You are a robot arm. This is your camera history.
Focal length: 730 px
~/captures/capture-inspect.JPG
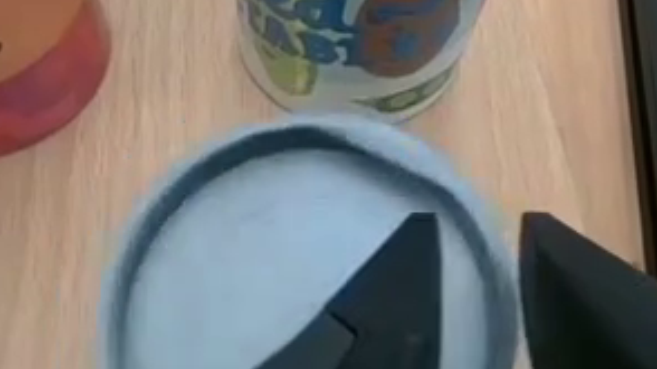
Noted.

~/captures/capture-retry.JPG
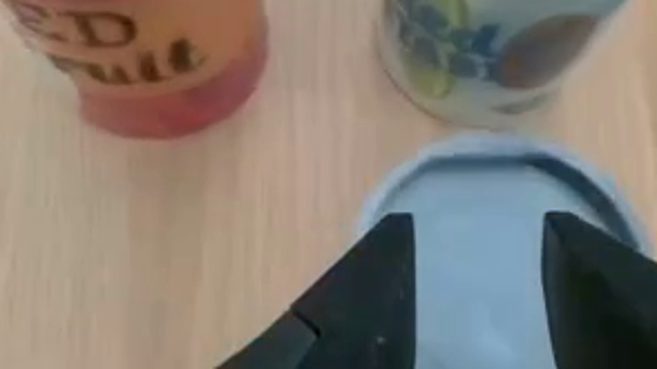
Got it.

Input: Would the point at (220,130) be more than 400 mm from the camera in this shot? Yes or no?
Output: No.
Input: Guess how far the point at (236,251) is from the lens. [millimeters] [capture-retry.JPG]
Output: Maybe 200 mm.
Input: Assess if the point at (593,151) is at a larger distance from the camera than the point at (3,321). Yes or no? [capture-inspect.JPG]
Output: Yes.
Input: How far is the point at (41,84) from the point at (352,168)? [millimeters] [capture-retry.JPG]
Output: I'd say 91 mm.
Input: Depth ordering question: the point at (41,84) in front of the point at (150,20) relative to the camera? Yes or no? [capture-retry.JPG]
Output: No.
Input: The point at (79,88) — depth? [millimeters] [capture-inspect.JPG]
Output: Roughly 179 mm from the viewpoint.
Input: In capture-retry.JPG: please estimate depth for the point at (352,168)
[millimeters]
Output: It's roughly 208 mm from the lens.
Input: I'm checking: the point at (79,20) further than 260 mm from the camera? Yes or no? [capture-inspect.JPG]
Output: No.
